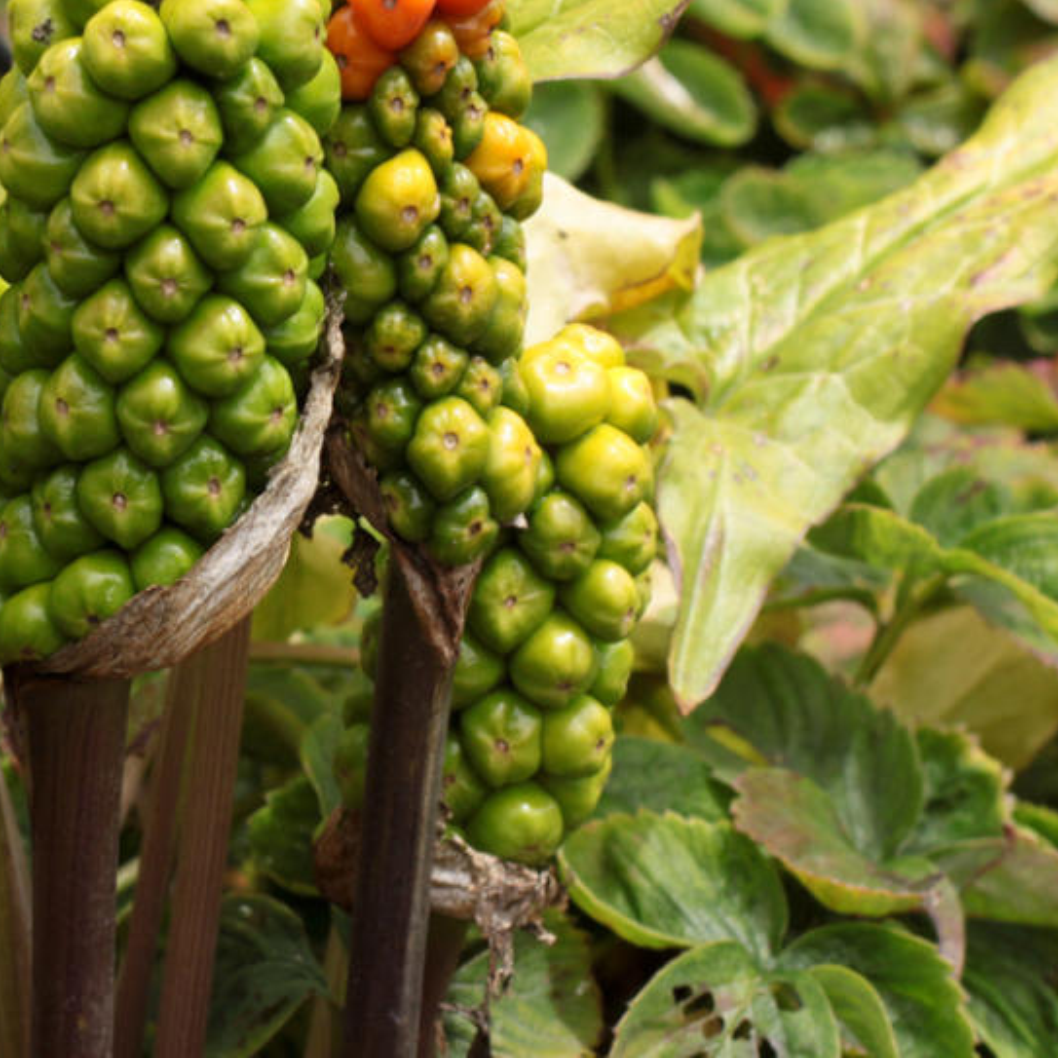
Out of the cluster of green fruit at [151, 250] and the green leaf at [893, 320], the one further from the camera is the green leaf.
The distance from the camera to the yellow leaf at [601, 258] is 58.9 centimetres.
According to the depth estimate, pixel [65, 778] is 47.1 centimetres from the camera.
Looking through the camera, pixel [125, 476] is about 43.9 centimetres away.
